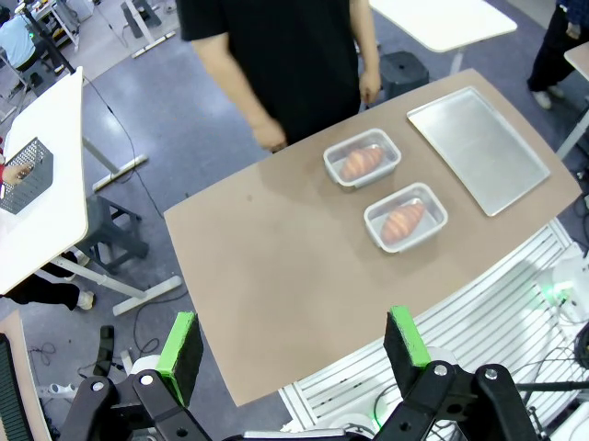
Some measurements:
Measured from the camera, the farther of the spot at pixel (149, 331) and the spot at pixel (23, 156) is the spot at pixel (149, 331).
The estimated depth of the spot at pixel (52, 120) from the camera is 1.3 m.
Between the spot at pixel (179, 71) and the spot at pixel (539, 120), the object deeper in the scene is the spot at pixel (179, 71).
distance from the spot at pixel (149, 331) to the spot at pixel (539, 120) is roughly 3.0 m
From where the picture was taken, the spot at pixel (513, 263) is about 0.9 m away.
